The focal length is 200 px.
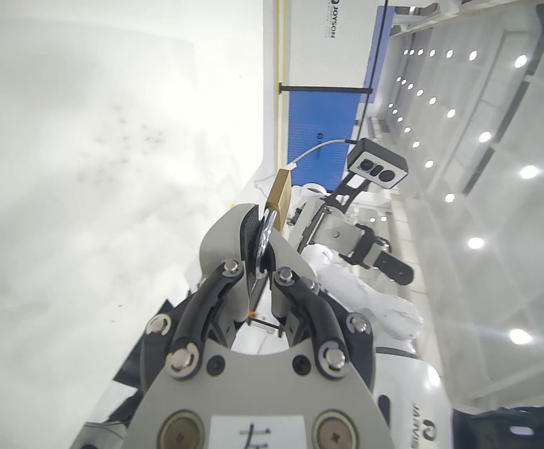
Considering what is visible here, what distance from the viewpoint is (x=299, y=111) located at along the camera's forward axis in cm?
256.4

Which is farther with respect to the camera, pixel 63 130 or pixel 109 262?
pixel 109 262

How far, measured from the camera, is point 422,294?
3953 mm

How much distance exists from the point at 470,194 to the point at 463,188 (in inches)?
7.40

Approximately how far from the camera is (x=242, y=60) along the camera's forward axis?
0.429m

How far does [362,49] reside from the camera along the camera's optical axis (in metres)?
1.960

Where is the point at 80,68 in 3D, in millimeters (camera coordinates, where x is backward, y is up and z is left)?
(-162, 137, 162)

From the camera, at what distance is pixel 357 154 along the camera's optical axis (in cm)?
24.1

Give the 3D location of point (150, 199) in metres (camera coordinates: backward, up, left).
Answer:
(-0.281, 0.035, 0.160)

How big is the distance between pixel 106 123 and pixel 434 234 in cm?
536.4

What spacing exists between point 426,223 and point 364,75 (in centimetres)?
372.7

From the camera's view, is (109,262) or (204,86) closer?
(109,262)

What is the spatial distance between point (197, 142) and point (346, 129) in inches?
103.91

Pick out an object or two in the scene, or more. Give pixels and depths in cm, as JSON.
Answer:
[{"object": "steel shackle", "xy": [268, 229], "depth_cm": 11.9}]

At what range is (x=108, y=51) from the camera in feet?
0.588

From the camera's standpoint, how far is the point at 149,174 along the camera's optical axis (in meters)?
0.268

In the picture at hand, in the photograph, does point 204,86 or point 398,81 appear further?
point 398,81

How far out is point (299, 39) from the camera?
211.5 centimetres
